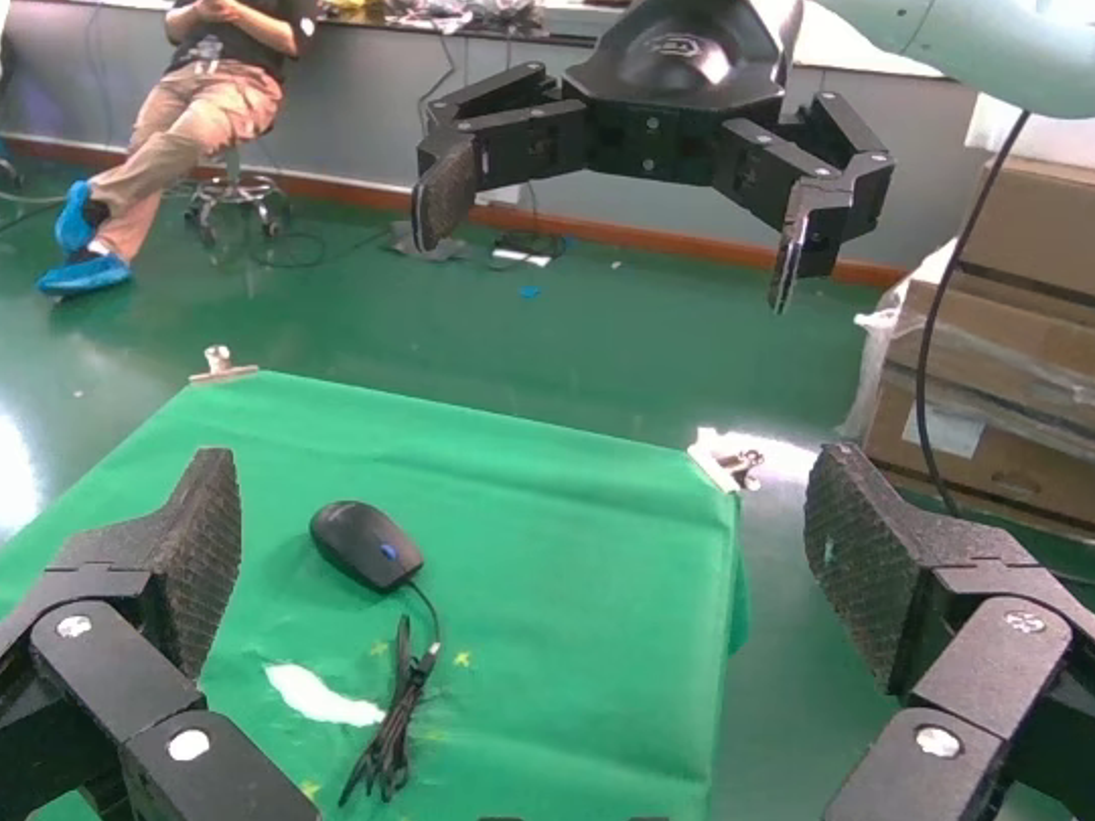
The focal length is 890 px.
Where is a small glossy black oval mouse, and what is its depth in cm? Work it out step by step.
Location: (363, 542)
Edges: (342, 569), (392, 519)
Size in the image = √((392 − 342)² + (569 − 519)²) = 71 px
Physical size ≈ 5.9 cm
Depth = focal length × physical size / size in the image = 890 × 5.9 / 71 = 74.0 cm
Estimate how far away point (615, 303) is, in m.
2.831
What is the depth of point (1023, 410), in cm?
177.5
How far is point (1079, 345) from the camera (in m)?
1.665
